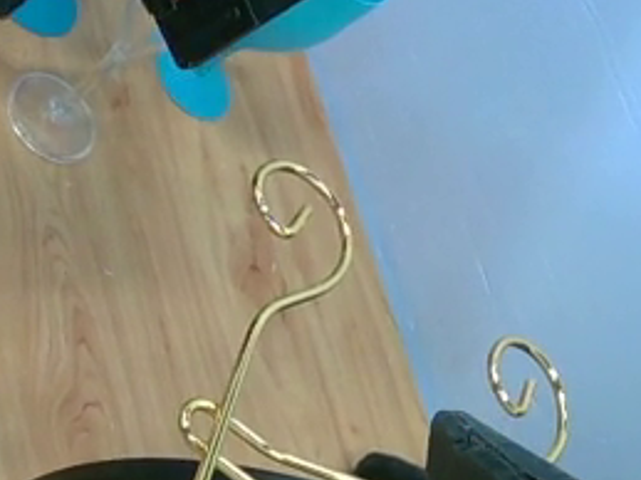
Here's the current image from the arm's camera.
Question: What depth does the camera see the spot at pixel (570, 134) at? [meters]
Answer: 0.756 m from the camera.

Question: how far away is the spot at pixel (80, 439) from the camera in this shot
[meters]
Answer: Close to 0.550 m.

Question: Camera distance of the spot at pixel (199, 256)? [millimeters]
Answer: Somewhere near 690 mm.

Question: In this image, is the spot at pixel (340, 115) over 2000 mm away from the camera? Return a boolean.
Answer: false

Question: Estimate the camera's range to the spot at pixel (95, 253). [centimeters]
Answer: Somewhere near 61.8 cm.

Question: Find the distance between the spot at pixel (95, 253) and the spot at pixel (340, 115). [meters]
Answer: It's about 0.336 m.

